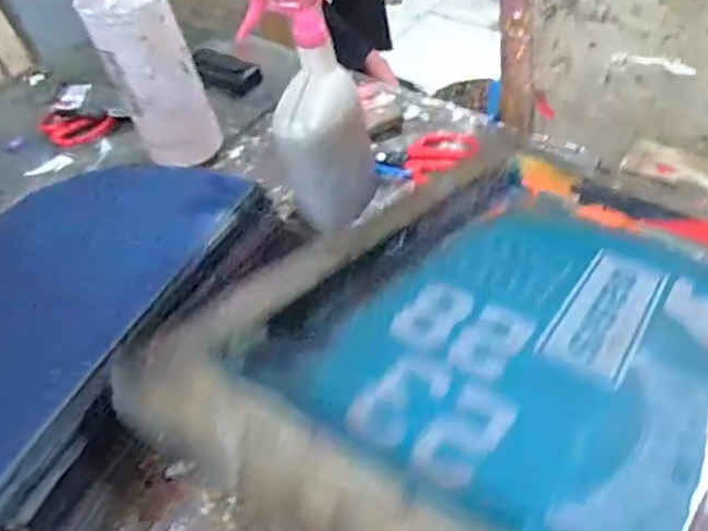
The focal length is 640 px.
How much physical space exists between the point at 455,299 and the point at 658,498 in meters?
0.207

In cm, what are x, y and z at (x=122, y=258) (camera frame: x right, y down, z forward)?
(-17.6, -0.9, 57.5)

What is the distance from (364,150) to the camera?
69.9 centimetres

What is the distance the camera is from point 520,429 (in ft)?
1.326

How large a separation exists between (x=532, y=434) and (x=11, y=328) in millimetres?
383

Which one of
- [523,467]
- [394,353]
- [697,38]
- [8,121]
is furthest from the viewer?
[8,121]

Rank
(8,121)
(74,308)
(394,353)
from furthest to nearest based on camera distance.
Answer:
(8,121), (74,308), (394,353)

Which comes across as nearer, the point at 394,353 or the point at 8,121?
the point at 394,353

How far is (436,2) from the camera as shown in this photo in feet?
8.755

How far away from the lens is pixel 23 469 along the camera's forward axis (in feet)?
1.659

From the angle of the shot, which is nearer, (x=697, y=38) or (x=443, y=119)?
(x=697, y=38)

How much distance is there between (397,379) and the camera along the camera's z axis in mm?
436

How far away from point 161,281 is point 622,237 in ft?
1.390

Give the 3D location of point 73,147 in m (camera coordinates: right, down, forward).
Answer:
(-0.341, -0.156, 0.911)

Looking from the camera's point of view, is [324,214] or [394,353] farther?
[324,214]

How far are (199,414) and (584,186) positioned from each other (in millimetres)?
430

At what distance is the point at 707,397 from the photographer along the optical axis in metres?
0.419

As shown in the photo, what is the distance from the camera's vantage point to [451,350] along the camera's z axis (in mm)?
460

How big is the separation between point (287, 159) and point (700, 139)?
19.05 inches

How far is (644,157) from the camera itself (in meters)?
0.701

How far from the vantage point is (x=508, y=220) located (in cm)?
63.1

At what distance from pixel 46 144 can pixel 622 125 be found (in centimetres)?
73.2

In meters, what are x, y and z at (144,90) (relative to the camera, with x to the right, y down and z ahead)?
(-0.215, -0.192, 0.745)
